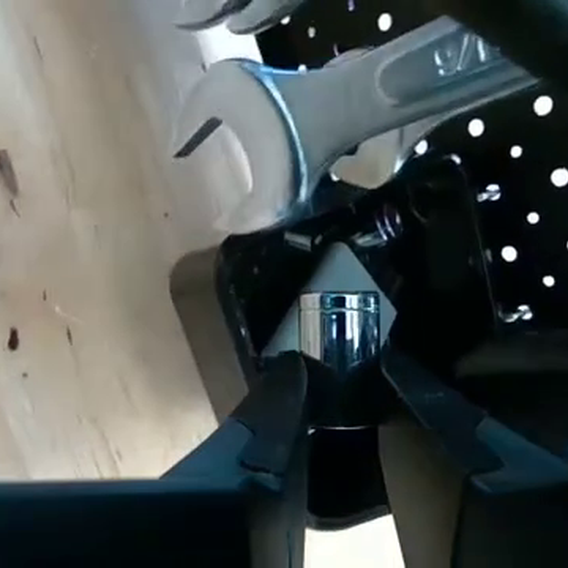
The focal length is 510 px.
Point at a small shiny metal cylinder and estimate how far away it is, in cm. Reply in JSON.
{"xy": [340, 314], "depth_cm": 9.9}
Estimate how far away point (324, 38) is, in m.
0.23
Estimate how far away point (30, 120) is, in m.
0.19
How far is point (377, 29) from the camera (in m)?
0.21
